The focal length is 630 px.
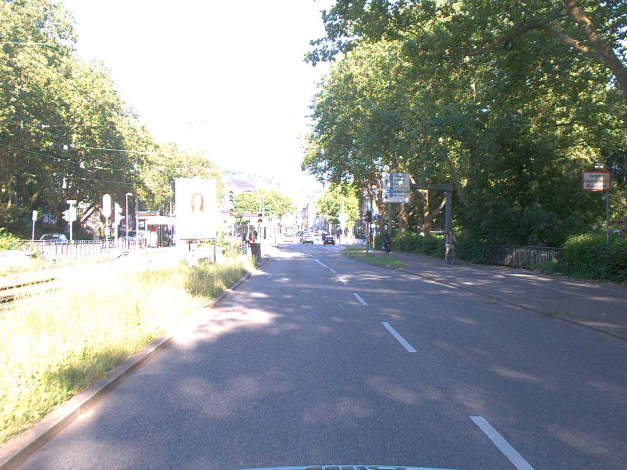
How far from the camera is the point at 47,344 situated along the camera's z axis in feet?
25.4

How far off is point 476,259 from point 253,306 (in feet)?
71.0

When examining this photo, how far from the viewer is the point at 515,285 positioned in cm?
1943

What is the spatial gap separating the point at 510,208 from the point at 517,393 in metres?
24.4

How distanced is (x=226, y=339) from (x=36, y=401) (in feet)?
14.5

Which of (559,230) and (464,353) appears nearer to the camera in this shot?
(464,353)

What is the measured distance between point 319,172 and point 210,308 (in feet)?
172

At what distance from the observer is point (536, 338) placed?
9.93 metres

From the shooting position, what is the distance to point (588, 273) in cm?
2157

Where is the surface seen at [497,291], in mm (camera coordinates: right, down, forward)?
(5178, 1527, 17697)

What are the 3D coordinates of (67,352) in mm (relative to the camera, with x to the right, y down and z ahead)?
(-2640, 1205, 6849)

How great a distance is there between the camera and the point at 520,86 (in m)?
23.5

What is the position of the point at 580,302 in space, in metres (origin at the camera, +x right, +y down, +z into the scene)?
(6.25, 1.50, 14.75)

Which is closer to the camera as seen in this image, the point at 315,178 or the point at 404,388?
the point at 404,388

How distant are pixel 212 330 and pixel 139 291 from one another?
1340 mm

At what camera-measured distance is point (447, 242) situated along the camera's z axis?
34.1 metres

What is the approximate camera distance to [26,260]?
26.9 metres

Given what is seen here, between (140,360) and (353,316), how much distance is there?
546 centimetres

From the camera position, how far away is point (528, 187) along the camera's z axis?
34.0 meters

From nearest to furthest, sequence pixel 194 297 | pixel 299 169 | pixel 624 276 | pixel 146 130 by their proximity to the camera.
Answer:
pixel 194 297, pixel 624 276, pixel 299 169, pixel 146 130

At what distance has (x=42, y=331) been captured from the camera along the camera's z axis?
826 centimetres

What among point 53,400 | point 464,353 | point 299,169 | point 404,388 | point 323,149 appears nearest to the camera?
point 53,400

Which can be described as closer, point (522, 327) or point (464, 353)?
point (464, 353)
